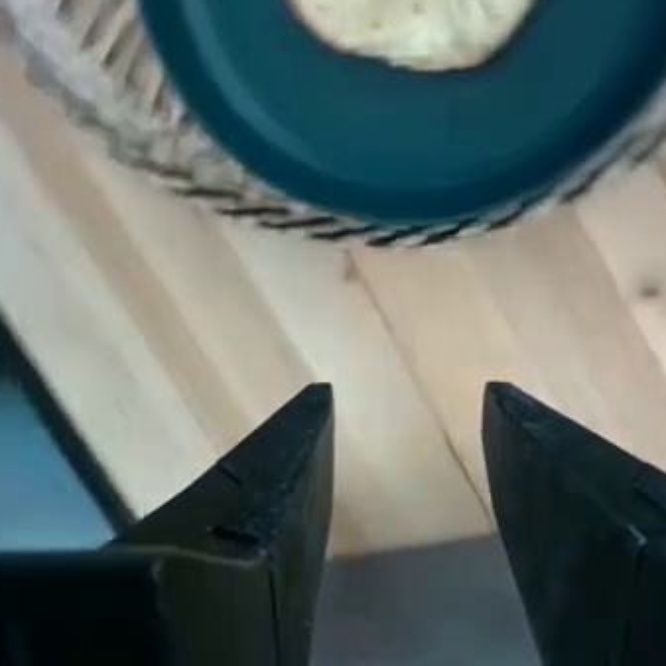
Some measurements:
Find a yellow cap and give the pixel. I can't find the yellow cap in this picture.
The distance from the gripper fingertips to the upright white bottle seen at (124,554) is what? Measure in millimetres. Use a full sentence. This image doesn't seem to have an upright white bottle in it.
